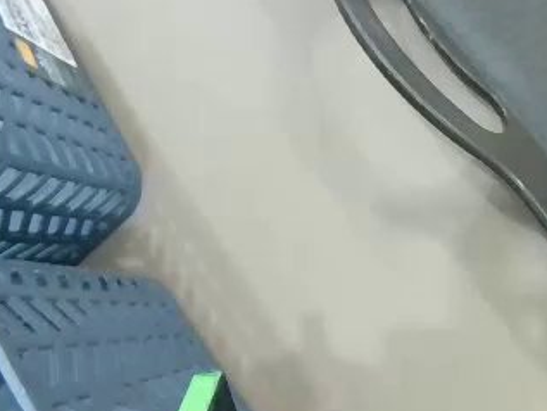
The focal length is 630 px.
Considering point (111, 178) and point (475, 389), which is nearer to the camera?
point (475, 389)

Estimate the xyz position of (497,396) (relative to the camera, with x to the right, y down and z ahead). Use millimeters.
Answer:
(86, 75, 227)

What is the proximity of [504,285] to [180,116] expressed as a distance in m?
0.16

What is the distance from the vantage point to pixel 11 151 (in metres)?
0.19

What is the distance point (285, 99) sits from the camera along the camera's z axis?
0.27 metres

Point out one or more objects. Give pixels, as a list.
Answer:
- grey mesh basket (31,145)

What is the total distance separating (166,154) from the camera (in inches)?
11.15

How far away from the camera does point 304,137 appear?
26.1 cm

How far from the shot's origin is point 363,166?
9.92 inches

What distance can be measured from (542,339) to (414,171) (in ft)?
0.27

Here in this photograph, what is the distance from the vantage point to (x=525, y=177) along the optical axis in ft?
0.68

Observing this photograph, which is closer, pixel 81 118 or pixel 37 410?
pixel 37 410

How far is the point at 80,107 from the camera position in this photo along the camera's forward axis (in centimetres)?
26.6

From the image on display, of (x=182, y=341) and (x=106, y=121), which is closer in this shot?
(x=182, y=341)

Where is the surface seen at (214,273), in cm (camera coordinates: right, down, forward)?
(-2.6, 2.9, 27.1)

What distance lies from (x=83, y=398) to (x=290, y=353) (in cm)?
10.7

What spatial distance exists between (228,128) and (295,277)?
0.07m

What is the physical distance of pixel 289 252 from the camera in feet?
0.85
